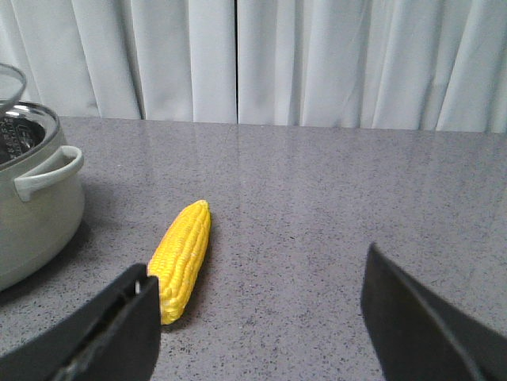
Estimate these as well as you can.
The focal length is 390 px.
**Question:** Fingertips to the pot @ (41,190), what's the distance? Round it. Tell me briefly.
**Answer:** The fingertips are 13in from the pot.

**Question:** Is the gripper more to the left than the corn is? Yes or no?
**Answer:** no

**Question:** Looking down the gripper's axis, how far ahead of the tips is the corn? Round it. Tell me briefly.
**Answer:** That'd be 9in.

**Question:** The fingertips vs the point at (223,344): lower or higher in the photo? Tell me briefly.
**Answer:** In the photo, the fingertips appear higher than the point at (223,344).

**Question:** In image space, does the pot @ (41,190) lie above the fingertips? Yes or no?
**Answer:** Yes.

